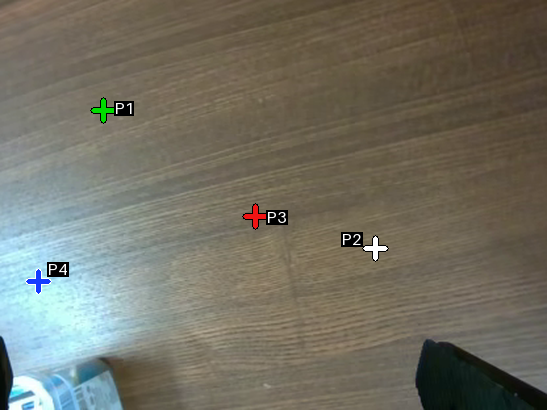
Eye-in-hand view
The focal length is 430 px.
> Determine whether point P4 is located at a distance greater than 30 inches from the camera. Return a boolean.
False
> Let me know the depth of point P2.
~12.8 inches.
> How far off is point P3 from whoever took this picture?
~13.3 inches.
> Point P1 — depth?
~14.3 inches.
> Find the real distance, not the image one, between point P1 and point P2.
~10.1 inches.
